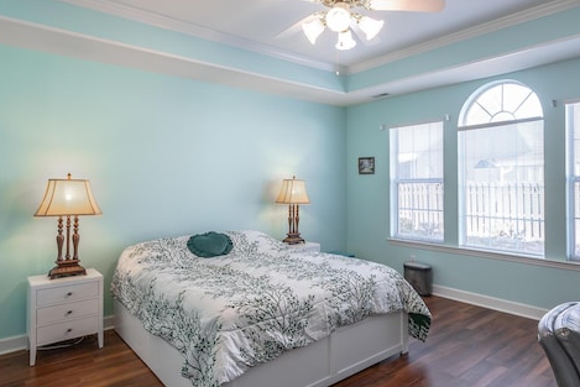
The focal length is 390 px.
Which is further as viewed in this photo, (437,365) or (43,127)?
(43,127)

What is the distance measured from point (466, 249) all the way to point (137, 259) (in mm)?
3381

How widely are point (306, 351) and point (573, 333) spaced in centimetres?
158

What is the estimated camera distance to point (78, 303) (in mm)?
3223

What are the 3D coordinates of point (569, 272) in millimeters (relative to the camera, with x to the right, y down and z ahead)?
(2607, 737, 3479)

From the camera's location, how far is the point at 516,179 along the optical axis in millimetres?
3906

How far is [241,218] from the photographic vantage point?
461cm

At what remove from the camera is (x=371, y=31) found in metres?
2.58

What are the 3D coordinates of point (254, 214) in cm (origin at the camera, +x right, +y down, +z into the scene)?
(-41, 24, 470)

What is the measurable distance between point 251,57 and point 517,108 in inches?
111

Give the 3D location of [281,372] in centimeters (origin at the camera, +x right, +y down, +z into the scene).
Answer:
(-4, 105, 235)

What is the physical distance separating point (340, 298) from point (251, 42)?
269 cm

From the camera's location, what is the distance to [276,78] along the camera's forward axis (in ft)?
13.8

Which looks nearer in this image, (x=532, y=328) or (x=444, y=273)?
(x=532, y=328)

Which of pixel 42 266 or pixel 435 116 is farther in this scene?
pixel 435 116

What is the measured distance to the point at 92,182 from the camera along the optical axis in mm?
3674

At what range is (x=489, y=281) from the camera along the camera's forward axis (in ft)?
13.5

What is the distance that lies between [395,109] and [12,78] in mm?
3980

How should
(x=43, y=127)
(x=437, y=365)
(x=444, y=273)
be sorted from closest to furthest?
(x=437, y=365), (x=43, y=127), (x=444, y=273)

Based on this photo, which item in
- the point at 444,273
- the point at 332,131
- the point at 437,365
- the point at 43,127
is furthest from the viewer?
the point at 332,131

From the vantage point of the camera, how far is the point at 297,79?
4.39 meters

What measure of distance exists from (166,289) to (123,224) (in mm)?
1378

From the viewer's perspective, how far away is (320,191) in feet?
17.6
